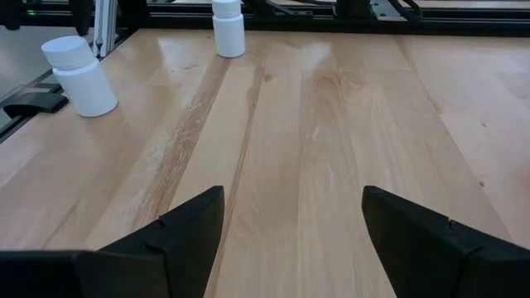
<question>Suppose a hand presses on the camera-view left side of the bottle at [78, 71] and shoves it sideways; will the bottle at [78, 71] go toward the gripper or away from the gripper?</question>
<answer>Toward the gripper</answer>
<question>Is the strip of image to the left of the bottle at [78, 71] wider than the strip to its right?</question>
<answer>No</answer>
